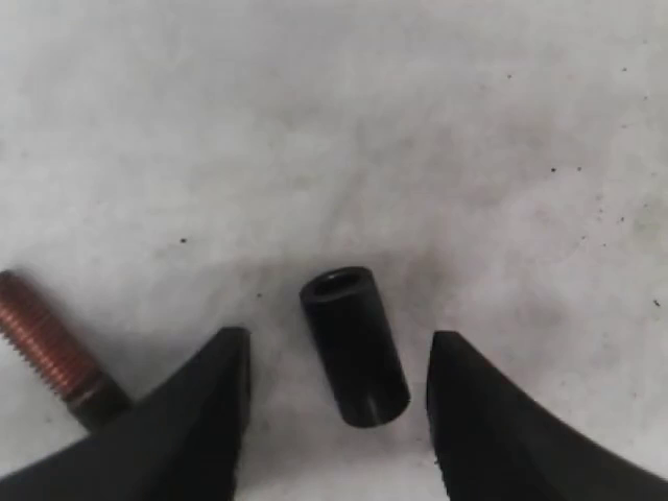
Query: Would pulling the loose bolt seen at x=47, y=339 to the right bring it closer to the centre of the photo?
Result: yes
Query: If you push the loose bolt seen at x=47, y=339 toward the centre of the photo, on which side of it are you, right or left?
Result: left
